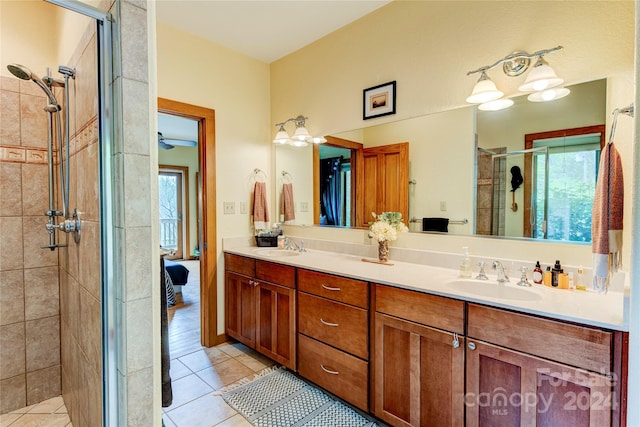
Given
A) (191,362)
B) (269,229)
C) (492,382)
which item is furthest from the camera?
(269,229)

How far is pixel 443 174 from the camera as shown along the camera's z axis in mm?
2070

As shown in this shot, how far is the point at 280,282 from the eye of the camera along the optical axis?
2.28 m

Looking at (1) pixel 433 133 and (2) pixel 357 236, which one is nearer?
(1) pixel 433 133

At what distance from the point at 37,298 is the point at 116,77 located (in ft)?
5.88

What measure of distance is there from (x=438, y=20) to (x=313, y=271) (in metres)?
1.84

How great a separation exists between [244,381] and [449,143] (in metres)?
2.20

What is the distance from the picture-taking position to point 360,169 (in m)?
2.56

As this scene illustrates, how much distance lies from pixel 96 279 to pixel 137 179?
456 mm

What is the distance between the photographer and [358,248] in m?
2.52

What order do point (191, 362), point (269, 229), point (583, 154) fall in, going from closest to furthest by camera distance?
point (583, 154), point (191, 362), point (269, 229)

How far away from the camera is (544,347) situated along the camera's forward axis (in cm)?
119

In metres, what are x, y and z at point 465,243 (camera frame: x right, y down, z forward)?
(0.93, 0.19, 1.96)

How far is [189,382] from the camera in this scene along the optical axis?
2.22 m

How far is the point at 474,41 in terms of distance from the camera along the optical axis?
1.87m

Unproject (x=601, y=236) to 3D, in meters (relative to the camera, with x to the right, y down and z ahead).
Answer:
(1.09, 0.09, 1.20)

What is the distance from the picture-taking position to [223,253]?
2.87 metres

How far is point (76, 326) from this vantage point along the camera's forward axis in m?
1.56

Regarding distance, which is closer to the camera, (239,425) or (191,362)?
(239,425)

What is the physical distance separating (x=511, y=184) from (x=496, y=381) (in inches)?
42.5

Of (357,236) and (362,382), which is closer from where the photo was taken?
(362,382)

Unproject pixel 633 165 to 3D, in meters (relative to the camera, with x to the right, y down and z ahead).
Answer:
(0.86, -0.13, 0.84)

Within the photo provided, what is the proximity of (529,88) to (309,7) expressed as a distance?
1.64m
